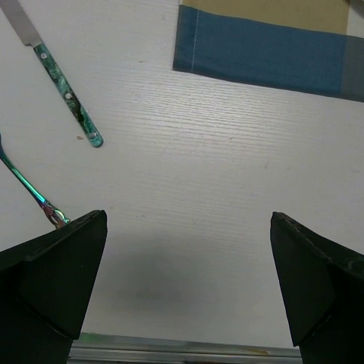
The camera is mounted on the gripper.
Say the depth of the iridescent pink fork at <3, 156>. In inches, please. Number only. 12.4
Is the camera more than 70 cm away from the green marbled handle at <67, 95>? nope
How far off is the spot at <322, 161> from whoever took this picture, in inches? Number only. 12.7
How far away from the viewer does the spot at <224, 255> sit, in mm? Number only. 325
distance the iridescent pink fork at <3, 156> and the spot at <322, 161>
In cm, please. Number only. 34.1
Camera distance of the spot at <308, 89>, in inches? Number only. 12.6
